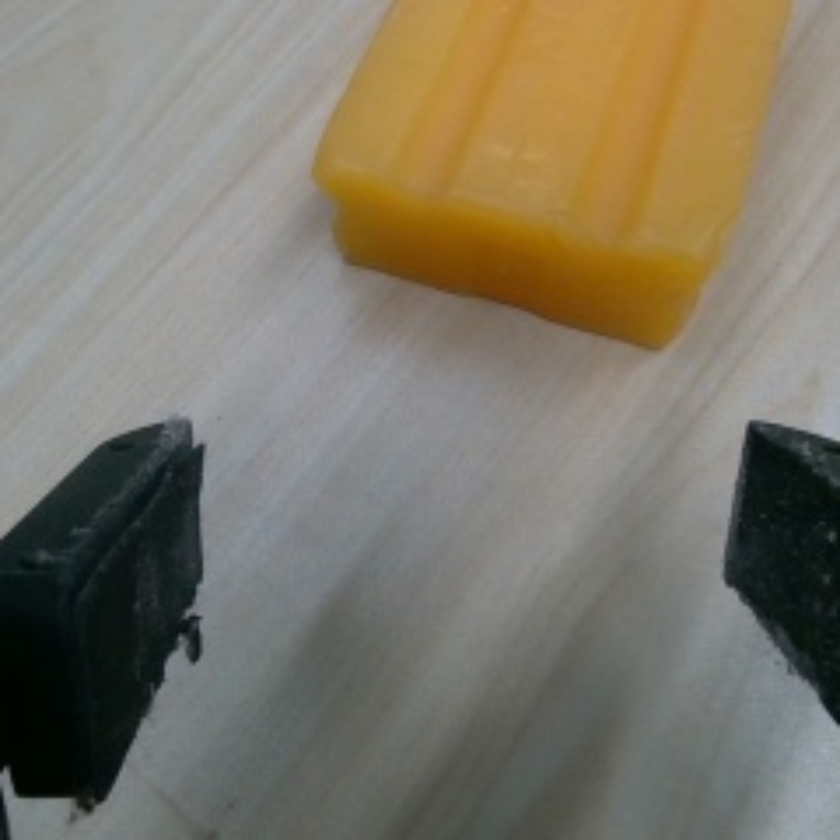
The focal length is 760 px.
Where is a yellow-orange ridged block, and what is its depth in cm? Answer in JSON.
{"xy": [537, 155], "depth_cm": 12.7}
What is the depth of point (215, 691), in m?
0.13
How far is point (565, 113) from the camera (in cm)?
12.9
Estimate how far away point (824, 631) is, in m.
0.08
